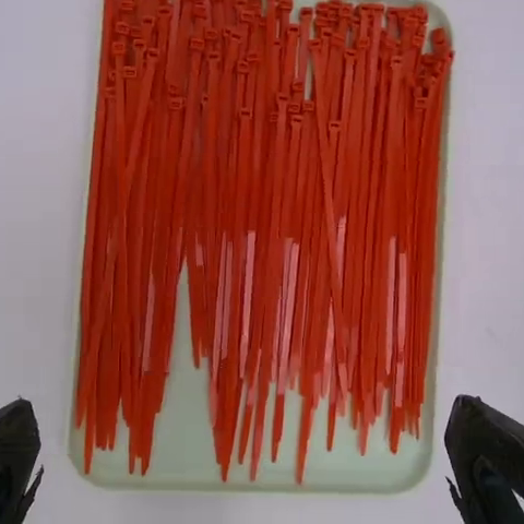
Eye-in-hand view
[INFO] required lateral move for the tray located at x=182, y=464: Left.
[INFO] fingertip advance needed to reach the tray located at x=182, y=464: 140 mm.
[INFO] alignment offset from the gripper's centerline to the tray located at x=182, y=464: 43 mm left and 189 mm down.
